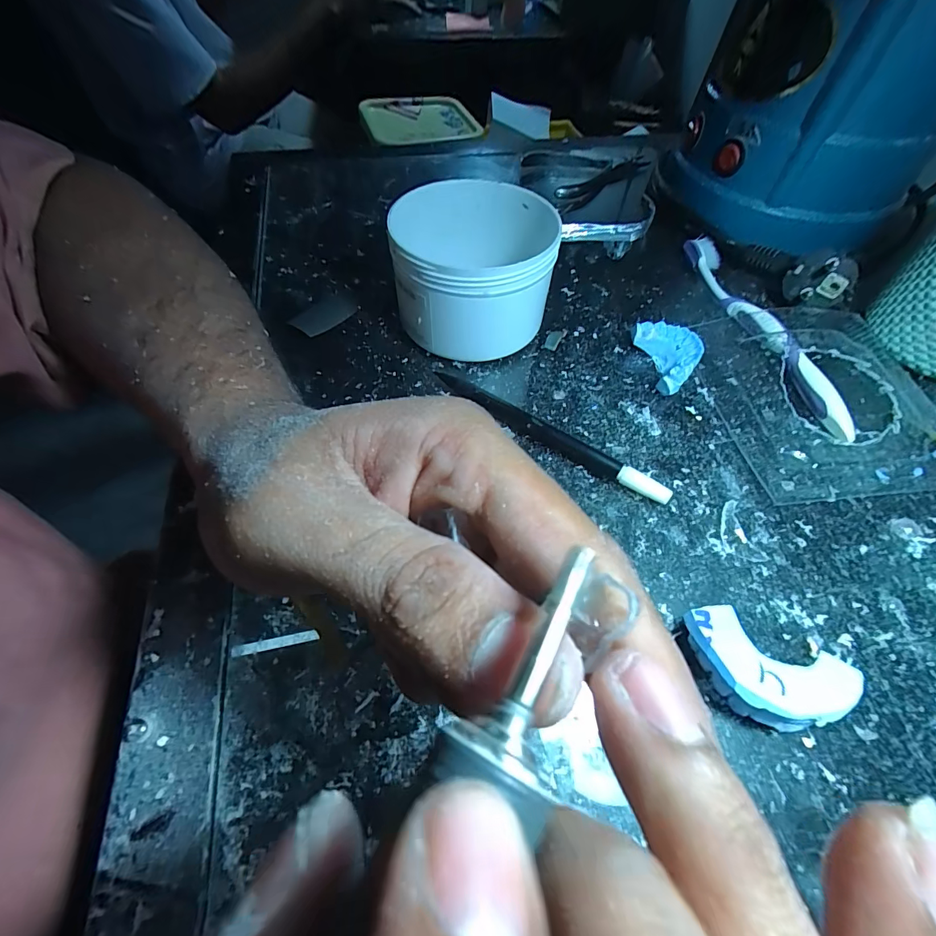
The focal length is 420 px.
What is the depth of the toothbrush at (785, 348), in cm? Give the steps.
Edge pixels: (688, 240), (854, 437)
Real span across the view ≈ 16.3 cm
Span in pixels = √((854 - 688)² + (437 - 240)²) = 258 px
Depth = focal length × real span / span in pixels = 420 × 16.3 / 258 = 26.5 cm
